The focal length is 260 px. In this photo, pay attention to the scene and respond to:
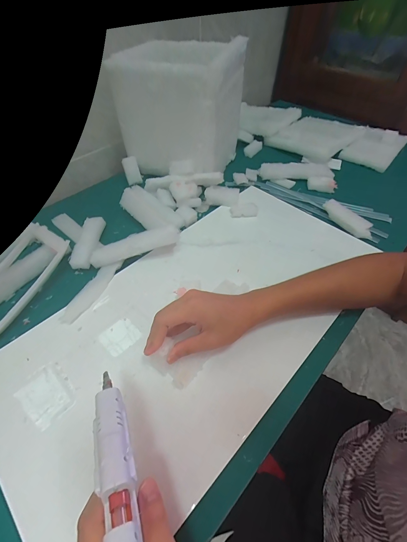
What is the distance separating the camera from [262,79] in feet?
3.358

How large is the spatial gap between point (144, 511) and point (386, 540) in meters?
0.249

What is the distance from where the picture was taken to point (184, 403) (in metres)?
0.307

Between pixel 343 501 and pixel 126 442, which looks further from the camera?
pixel 343 501

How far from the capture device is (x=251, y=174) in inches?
24.78

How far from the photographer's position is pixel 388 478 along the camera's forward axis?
0.280 meters

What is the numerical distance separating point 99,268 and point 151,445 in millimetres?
274

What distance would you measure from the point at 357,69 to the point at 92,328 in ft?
4.203

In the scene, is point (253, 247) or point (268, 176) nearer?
point (253, 247)

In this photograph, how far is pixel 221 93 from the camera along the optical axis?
1.563ft

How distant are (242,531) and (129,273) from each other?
0.392 metres

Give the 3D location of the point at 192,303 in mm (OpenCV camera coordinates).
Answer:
(-13, 38, 300)

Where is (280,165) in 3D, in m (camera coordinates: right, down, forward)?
(0.186, -0.255, 0.619)

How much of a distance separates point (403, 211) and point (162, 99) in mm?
728

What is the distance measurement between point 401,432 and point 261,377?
16.0 centimetres

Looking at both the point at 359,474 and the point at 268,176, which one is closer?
the point at 359,474

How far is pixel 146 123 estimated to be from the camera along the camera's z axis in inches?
20.58

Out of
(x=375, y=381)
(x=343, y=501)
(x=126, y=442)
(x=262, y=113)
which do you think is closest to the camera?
(x=126, y=442)

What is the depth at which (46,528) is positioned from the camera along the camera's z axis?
0.242 metres

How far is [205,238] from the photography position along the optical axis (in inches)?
19.03

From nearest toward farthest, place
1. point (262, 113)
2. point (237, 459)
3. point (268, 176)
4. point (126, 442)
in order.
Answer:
point (126, 442)
point (237, 459)
point (268, 176)
point (262, 113)

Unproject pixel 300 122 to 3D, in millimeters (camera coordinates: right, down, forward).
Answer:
(280, -429, 746)

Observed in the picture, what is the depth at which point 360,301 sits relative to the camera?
350mm
